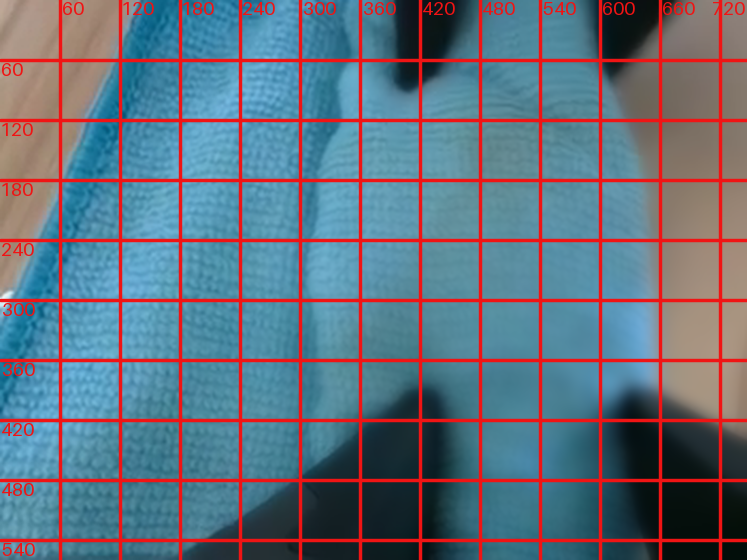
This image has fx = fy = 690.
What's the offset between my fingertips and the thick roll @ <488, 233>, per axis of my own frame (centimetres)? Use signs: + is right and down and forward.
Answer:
(-0.6, -2.7, 1.4)
